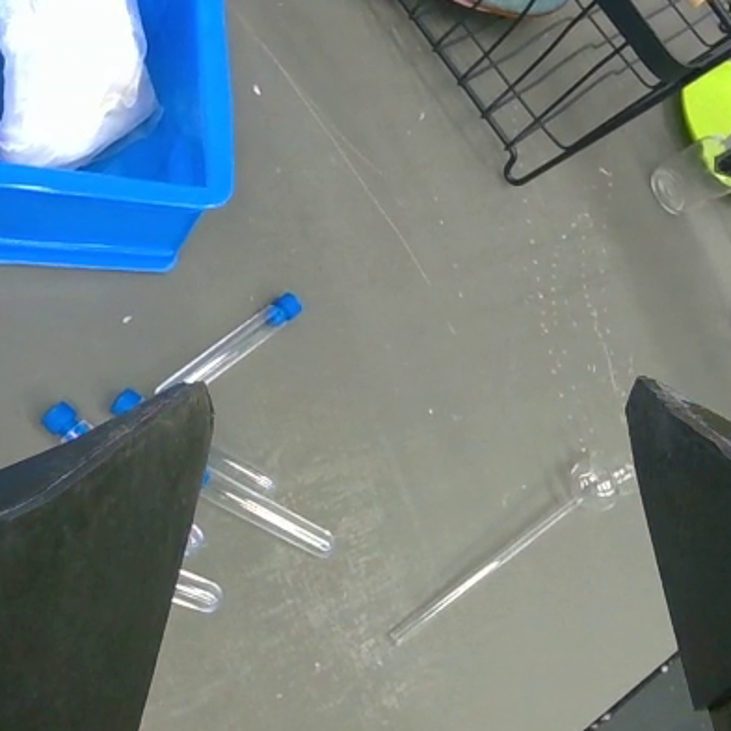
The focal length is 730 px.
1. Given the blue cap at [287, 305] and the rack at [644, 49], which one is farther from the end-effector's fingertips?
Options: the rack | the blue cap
the rack
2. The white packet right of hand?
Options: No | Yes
No
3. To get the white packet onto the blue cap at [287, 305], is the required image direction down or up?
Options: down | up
down
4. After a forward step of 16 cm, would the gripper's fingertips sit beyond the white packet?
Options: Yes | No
No
